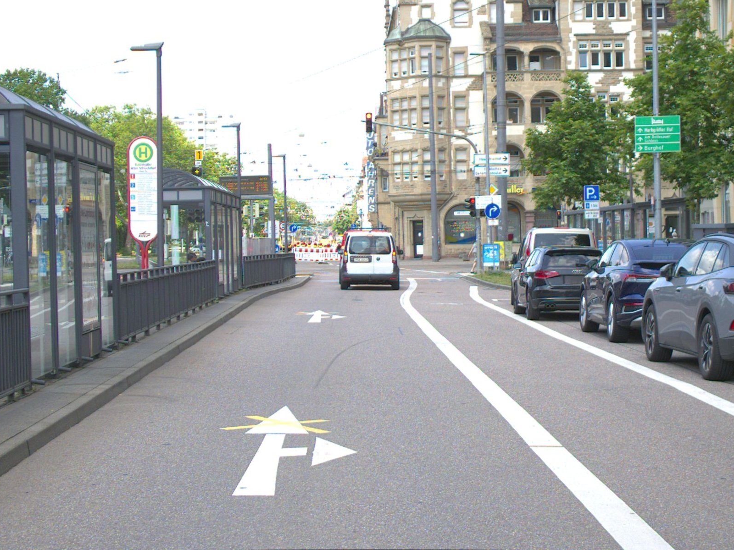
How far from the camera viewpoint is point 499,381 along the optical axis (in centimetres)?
1678

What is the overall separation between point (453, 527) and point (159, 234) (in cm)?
1882

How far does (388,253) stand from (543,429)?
35405 millimetres

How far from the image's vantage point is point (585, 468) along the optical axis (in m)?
10.6

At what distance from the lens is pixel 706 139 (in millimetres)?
39211

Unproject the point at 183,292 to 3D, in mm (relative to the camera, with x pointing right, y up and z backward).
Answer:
(-2971, -279, -25407)

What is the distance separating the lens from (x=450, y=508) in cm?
892

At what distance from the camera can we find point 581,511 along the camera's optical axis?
875cm

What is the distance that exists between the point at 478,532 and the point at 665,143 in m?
28.0

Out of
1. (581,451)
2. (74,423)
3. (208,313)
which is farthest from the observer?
(208,313)

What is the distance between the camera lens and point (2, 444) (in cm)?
1086

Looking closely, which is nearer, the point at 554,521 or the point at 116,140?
the point at 554,521

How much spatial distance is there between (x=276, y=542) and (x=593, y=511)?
1897 millimetres

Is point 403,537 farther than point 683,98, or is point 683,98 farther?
point 683,98

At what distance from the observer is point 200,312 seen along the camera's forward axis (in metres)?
28.3

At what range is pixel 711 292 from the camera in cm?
1758

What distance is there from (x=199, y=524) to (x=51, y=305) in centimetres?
677

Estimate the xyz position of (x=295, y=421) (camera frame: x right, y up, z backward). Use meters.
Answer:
(-0.60, -1.22, -13.13)

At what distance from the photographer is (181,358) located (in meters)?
19.6

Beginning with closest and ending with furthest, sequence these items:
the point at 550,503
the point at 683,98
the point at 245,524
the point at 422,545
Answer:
1. the point at 422,545
2. the point at 245,524
3. the point at 550,503
4. the point at 683,98

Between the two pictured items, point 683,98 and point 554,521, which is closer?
point 554,521

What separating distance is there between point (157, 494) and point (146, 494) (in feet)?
0.22

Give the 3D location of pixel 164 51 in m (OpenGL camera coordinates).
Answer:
(-3.33, 3.66, -25.84)
